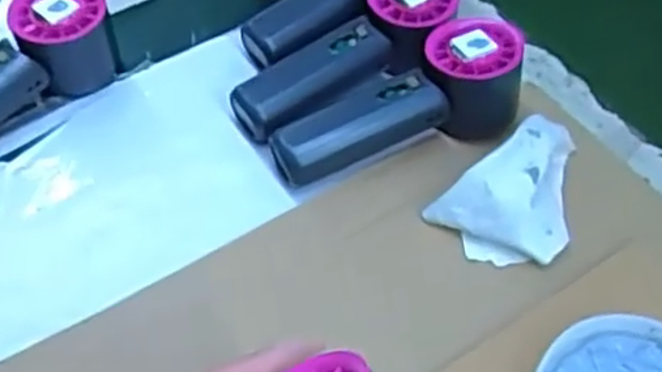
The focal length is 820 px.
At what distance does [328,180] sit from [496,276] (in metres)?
0.110

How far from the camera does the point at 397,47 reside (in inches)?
19.74

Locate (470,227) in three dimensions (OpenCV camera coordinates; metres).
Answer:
(0.077, 0.023, 0.451)

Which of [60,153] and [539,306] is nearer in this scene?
[539,306]

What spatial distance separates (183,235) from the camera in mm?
453

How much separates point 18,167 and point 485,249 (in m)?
0.276

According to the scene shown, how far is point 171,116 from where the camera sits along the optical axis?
507 mm

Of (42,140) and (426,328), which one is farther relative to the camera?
(42,140)

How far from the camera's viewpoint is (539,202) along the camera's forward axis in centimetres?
44.7

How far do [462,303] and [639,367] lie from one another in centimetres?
9.3

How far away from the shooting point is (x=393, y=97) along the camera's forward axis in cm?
47.5

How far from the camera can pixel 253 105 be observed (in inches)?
18.95

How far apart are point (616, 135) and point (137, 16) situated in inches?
12.95

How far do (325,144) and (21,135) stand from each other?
0.613 feet

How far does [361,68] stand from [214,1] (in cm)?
13.4

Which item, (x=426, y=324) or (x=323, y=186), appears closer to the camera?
(x=426, y=324)

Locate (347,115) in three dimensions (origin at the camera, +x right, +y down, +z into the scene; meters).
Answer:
(0.010, -0.041, 0.473)

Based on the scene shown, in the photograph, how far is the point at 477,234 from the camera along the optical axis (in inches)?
17.76

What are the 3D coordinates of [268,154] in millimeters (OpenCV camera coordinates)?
(-38, -19, 495)

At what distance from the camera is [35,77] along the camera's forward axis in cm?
48.2

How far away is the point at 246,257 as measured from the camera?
0.442m
